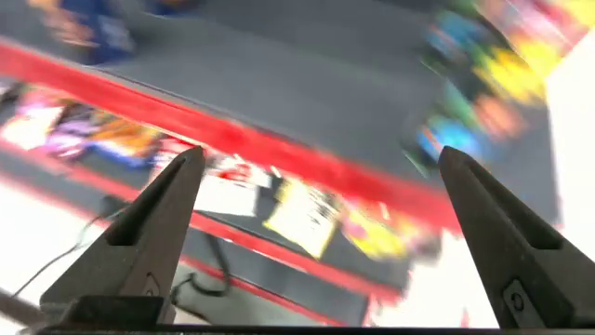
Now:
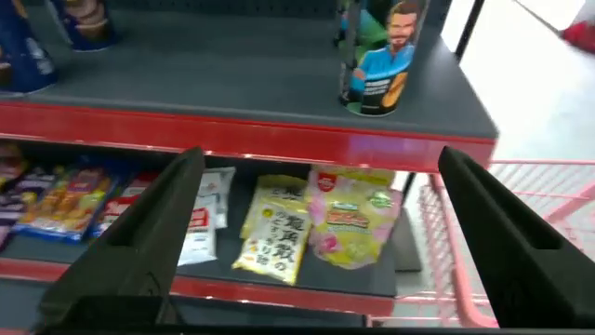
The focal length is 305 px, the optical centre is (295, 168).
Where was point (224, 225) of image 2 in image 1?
[266, 185]
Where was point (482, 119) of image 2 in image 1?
[554, 206]
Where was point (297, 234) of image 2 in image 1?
[330, 211]
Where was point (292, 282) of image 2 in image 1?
[318, 256]
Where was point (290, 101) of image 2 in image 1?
[353, 134]
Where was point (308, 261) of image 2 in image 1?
[337, 240]
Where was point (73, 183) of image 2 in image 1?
hidden
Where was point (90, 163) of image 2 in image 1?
hidden
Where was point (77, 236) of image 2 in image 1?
[137, 164]
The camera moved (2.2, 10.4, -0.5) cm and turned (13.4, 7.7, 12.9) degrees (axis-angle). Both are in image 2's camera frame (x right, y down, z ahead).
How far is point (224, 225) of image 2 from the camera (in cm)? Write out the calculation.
Same point in image 1: (266, 185)
Lens distortion: small
With the camera's turn undone = (266, 185) rotated by (-13.4, -7.7, -12.9) degrees = (235, 271)
Shift in y = 271 - 225 = 46 px
Pixels from centre = 271 - 168 = 103 px
Depth = (focal length × move down - pixels from centre × move ahead) / shift = (305 × 10.4 - 103 × (-0.5)) / 46 = (3172 - (-51.5)) / 46 = 3223.5 / 46 = 70.1 cm
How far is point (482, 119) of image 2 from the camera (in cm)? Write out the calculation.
Same point in image 1: (554, 206)
Lens distortion: small
With the camera's turn undone = (554, 206) rotated by (-13.4, -7.7, -12.9) degrees = (507, 222)
Shift in y = 222 - 119 = 103 px
Pixels from centre = 222 - 168 = 54 px
Depth = (focal length × move down - pixels from centre × move ahead) / shift = (305 × 10.4 - 54 × (-0.5)) / 103 = (3172 - (-27)) / 103 = 3199 / 103 = 31.1 cm
